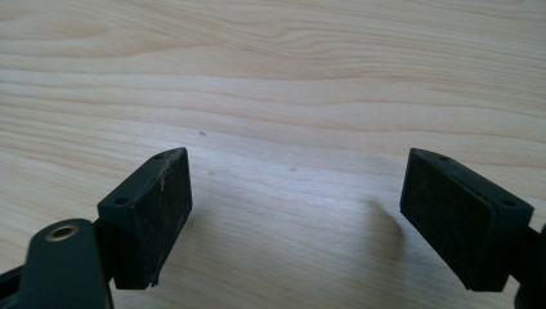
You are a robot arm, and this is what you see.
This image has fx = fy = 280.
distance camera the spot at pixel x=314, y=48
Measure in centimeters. About 15.2 cm.
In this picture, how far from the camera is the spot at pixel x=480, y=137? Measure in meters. About 0.126 m.
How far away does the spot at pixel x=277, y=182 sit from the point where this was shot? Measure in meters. About 0.113 m.
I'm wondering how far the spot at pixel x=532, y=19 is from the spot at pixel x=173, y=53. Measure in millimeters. About 212 mm.
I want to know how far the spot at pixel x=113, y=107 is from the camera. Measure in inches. About 5.1 in.
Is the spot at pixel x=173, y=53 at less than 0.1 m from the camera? No.
